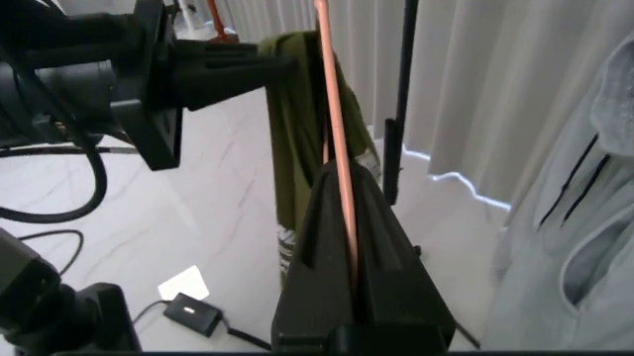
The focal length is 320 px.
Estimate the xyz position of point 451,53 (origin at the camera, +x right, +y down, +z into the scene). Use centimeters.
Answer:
(50.9, -46.2, 119.0)

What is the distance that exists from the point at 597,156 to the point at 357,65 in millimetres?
1389

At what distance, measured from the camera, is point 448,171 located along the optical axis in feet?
5.098

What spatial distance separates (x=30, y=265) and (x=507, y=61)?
4.248ft

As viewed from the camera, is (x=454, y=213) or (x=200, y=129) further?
(x=200, y=129)

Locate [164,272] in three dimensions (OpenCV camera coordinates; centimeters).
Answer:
(-64.3, 40.9, 135.9)

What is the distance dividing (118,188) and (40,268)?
1.581 m

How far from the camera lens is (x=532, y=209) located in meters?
0.600

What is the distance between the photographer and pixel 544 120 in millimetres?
1057

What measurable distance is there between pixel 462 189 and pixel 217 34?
2717 mm

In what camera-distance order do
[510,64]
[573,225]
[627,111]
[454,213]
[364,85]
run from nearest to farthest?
[627,111] < [573,225] < [510,64] < [454,213] < [364,85]

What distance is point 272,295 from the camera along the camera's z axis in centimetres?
124.6

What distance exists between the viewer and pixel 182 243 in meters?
1.462

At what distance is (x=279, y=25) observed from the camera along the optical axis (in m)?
2.249

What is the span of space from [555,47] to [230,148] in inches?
63.16

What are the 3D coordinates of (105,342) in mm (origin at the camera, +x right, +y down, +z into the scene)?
(-309, 245, 464)

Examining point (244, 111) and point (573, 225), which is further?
point (244, 111)

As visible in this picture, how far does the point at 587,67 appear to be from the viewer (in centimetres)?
87.9

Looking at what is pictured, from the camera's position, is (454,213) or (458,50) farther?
(454,213)

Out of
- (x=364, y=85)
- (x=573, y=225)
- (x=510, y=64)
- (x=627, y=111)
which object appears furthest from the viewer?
(x=364, y=85)

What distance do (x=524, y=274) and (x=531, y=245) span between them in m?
0.058

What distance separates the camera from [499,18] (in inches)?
39.74

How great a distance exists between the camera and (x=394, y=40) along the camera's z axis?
1401mm
